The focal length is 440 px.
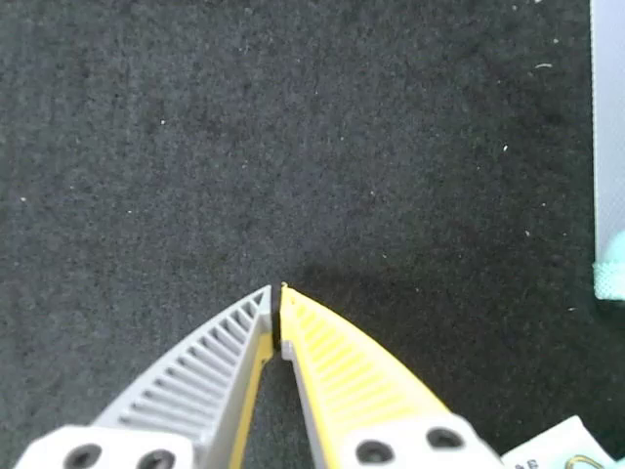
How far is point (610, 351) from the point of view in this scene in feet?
0.498

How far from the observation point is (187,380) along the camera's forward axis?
98 millimetres

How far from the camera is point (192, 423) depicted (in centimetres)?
8.5

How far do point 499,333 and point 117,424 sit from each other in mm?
126

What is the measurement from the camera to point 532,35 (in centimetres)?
17.1

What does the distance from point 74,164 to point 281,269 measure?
3.72 inches

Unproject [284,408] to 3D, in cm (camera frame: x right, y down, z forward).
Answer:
(-1.0, 6.4, 16.1)

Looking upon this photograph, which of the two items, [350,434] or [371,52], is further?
[371,52]

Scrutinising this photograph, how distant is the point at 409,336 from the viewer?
0.160 meters

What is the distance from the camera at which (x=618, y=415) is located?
14.8 cm

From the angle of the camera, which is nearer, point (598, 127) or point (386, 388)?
point (386, 388)

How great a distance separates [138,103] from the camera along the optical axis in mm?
179

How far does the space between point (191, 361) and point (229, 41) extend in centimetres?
13.2

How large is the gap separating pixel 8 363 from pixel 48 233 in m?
0.052

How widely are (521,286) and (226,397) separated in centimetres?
11.5

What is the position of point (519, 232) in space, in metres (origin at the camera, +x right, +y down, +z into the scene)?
(0.075, 0.000, 0.161)

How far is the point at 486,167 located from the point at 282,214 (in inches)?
3.10

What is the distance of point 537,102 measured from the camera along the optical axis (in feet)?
0.547

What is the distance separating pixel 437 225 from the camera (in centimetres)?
16.4

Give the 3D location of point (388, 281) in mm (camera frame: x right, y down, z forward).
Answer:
(28, 18, 163)

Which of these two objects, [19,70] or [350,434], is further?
[19,70]
